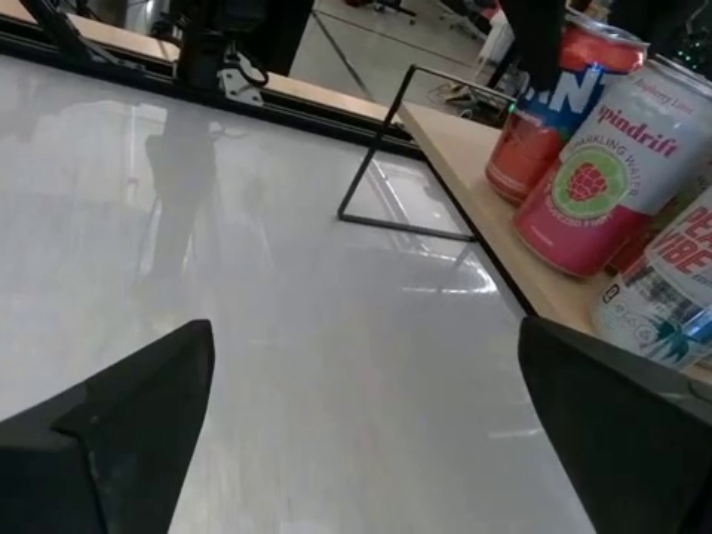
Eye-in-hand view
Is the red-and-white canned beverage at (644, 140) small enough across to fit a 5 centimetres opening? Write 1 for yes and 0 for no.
0

